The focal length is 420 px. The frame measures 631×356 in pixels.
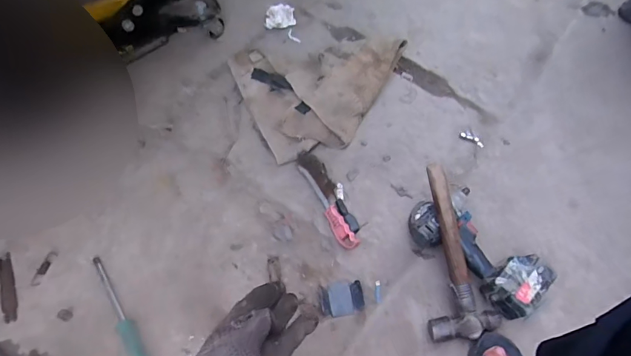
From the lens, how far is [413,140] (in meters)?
0.95

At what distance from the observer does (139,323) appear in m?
0.78

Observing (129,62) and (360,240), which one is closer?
(360,240)

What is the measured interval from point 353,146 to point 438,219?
0.859 ft

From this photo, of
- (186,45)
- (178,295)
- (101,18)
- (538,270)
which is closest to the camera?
(538,270)

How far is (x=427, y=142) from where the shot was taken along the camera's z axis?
0.95 meters

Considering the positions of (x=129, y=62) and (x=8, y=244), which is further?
(x=129, y=62)

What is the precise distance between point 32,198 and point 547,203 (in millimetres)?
1077

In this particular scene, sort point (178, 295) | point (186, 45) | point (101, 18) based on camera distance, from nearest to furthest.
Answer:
point (178, 295)
point (101, 18)
point (186, 45)

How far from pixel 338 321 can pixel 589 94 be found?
2.614 feet

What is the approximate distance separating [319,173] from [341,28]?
0.46 meters

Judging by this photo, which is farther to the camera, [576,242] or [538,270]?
[576,242]

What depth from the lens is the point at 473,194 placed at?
0.89 meters

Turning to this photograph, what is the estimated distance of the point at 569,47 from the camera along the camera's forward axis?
1.06m

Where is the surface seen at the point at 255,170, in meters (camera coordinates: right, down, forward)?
(-0.133, -0.016, 0.922)

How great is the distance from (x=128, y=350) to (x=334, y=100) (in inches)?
24.73

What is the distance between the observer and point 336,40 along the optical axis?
1.07 meters

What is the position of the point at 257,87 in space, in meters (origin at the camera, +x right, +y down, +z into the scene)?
(-0.138, -0.215, 0.995)

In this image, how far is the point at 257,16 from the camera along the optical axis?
3.612 feet

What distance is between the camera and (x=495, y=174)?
2.965 ft

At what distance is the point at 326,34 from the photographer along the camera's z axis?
1.09 meters

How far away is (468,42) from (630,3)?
1.480ft

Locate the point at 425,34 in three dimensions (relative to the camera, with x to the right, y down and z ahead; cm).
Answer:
(28.6, -37.2, 108.5)
